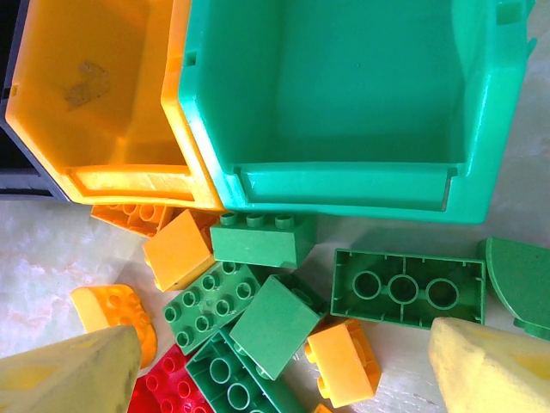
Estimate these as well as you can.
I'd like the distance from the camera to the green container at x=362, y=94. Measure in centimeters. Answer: ~18.9 cm
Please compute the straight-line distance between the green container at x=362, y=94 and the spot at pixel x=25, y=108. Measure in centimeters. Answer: ~19.2 cm
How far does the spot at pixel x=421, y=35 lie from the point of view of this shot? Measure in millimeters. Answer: ~181 mm
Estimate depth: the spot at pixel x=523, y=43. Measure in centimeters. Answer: ~9.6 cm
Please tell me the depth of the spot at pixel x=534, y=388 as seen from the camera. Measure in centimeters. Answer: ~5.7 cm
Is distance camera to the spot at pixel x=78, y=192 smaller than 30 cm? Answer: yes
